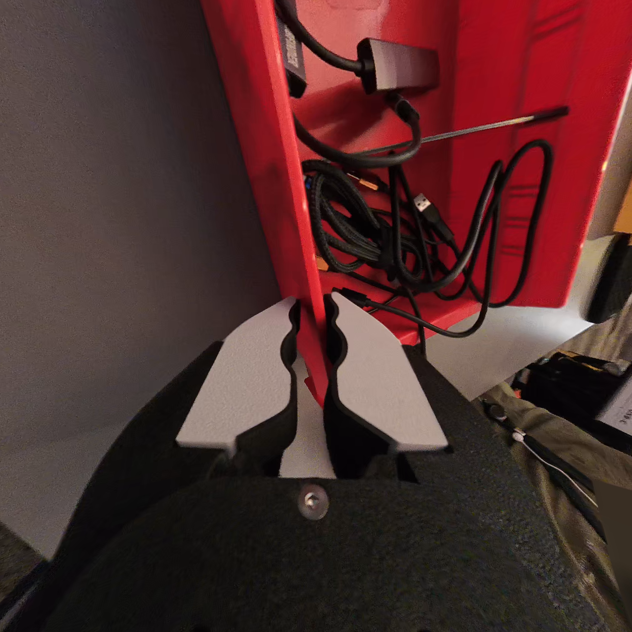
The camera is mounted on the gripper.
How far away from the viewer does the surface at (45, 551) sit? That's 19.5 cm.
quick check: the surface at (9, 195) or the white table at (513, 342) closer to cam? The surface at (9, 195) is nearer the lens.
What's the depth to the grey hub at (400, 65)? It's about 16.9 cm away.
